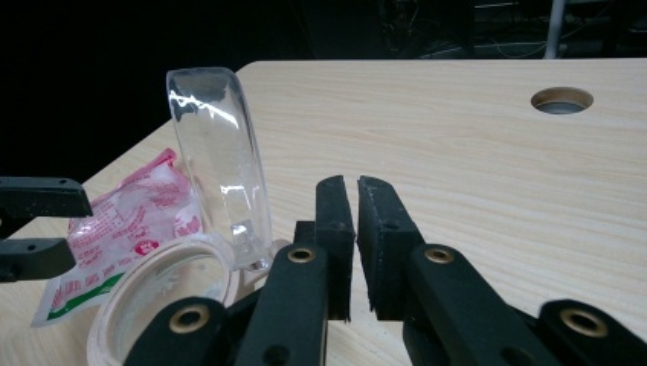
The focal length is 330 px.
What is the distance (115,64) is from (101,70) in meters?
0.050

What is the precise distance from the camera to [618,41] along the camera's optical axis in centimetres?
80.9

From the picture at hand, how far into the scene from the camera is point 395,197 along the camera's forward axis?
3.61 inches

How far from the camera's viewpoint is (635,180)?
0.236 meters

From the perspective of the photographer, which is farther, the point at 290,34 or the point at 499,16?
the point at 499,16

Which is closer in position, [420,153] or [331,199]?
[331,199]

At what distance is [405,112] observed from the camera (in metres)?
0.383

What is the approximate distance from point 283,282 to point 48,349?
33.6 centimetres

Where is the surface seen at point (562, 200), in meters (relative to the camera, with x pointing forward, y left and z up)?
(0.241, -0.175, -0.013)

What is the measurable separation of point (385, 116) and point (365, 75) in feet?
0.405

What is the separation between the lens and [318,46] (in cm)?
154.6

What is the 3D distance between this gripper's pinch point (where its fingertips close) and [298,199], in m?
0.217

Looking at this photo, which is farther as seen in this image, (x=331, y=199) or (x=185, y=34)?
(x=185, y=34)

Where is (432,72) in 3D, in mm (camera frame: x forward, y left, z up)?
(433, -144, 144)

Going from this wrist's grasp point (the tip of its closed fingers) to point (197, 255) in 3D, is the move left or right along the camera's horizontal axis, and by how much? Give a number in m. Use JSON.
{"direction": "left", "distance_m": 0.079}

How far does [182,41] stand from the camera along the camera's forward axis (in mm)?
1263

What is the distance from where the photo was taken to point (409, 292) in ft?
0.251

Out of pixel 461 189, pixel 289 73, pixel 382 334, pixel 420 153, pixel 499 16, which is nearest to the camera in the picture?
pixel 382 334

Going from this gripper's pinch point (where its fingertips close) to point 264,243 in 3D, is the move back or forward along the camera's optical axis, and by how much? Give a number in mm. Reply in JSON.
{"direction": "forward", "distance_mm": 45}

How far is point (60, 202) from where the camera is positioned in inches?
7.11

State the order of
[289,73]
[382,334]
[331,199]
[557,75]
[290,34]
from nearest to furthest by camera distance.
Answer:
[331,199], [382,334], [557,75], [289,73], [290,34]

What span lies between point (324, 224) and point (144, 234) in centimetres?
28.3

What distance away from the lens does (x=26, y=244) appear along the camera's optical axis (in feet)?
0.508

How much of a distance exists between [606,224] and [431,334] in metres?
0.223

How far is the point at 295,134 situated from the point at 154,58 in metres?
1.021

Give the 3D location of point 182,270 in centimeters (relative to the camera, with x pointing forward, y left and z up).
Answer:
(19.2, 8.2, -5.1)

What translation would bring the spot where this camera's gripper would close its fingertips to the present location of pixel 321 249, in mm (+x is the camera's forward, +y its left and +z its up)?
(-40, 9, -8)
